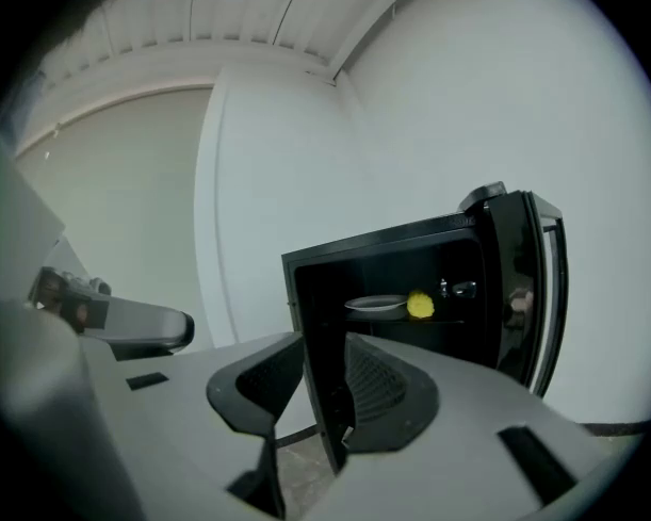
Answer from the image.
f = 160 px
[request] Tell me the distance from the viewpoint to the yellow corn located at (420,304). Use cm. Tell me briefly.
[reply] About 26.8 centimeters.
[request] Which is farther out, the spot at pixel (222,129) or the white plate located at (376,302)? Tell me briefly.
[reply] The spot at pixel (222,129) sits farther back.
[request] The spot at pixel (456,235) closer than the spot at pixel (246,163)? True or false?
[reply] true
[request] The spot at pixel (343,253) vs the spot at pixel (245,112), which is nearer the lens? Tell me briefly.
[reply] The spot at pixel (343,253) is closest.
